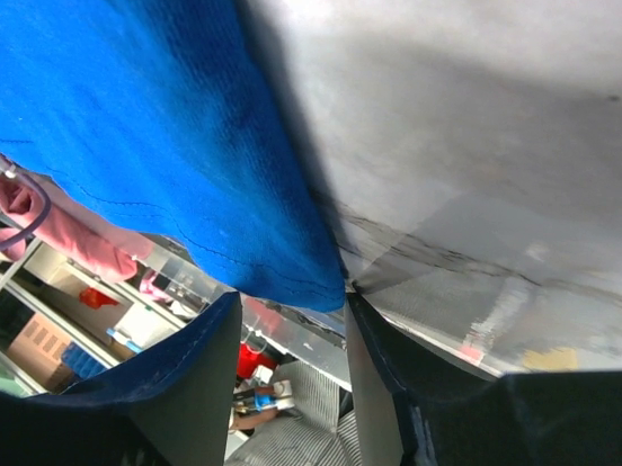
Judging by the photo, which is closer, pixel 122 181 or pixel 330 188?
pixel 330 188

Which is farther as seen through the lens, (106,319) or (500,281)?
(106,319)

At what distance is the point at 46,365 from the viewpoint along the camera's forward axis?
2326 millimetres

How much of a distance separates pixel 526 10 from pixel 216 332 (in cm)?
9.3

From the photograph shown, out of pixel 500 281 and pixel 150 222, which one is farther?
pixel 150 222

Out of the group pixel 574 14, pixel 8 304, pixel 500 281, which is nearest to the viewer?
pixel 574 14

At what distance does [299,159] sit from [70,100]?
0.209 ft

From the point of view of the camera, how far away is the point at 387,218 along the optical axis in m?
0.082

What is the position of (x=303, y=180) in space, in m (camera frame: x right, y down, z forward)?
(-0.001, -0.010, 0.085)

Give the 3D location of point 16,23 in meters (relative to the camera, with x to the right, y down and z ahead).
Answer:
(-0.056, -0.040, 0.085)

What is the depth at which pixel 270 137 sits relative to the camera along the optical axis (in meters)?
0.067

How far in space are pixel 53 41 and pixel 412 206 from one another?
7.3cm

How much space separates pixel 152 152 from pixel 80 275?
2.696m

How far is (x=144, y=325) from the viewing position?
2.177 metres

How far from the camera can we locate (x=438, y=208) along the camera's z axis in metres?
0.068

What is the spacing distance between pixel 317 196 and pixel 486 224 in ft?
0.119

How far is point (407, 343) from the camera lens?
9.8cm

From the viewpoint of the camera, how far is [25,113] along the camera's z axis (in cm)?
13.1

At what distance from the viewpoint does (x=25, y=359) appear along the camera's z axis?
236.6cm

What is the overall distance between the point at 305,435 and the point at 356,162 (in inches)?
37.52

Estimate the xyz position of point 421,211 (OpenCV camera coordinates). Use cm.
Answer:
(1.8, -0.4, 7.2)

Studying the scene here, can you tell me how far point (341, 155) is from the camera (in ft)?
0.232

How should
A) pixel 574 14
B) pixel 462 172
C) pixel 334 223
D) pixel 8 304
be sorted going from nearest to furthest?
1. pixel 574 14
2. pixel 462 172
3. pixel 334 223
4. pixel 8 304
